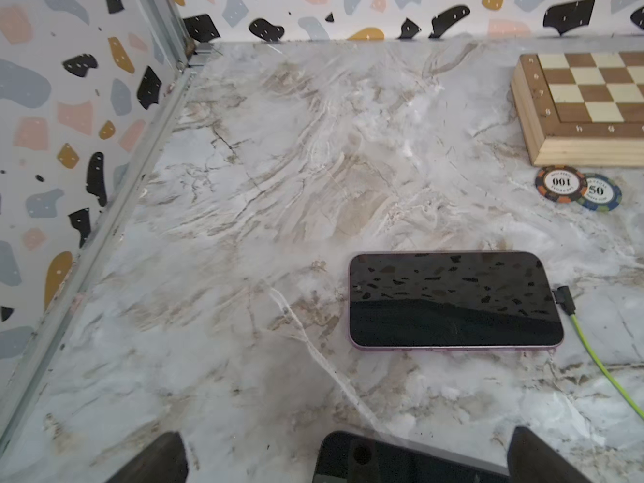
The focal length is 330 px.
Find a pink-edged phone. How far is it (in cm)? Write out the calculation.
Location: (469, 300)
Endpoints: (349, 302), (553, 299)
Size in the image = sqrt((553 - 349)^2 + (302 - 299)^2) = 204 px
True size ≈ 14.4 cm
Distance from the camera = focal length * true size / size in the image = 330 * 14.4 / 204 = 23.3 cm
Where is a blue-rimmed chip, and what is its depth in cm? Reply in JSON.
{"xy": [601, 199], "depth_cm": 27.5}
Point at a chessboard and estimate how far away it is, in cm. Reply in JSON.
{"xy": [618, 109], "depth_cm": 28.8}
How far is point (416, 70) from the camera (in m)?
0.39
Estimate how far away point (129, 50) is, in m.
0.41
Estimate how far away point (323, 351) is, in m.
0.23
